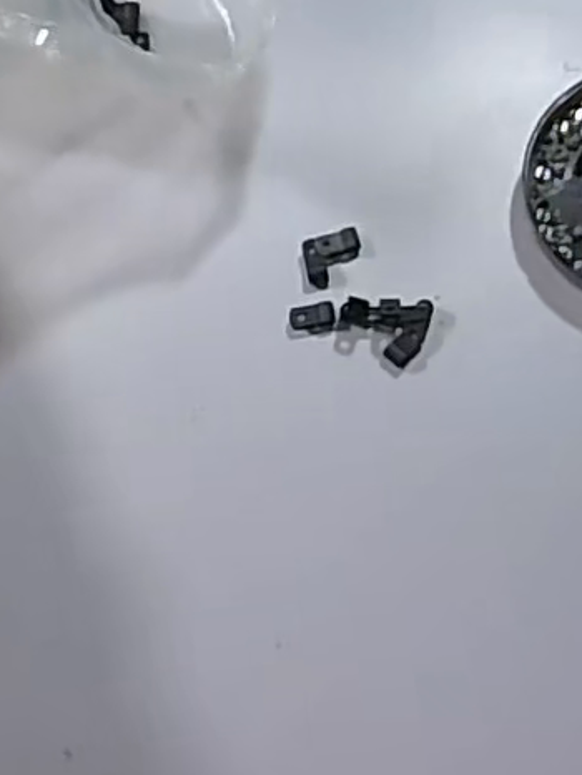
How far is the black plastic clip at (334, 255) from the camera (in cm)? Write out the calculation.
Edge pixels: (326, 233), (326, 290)
Actual span ≈ 2.6 cm
Span in the image = 290 − 233 = 57 px
Focal length ≈ 980 px
Depth = focal length × actual span ÷ span in the image = 980 × 2.6 ÷ 57 = 44.7 cm
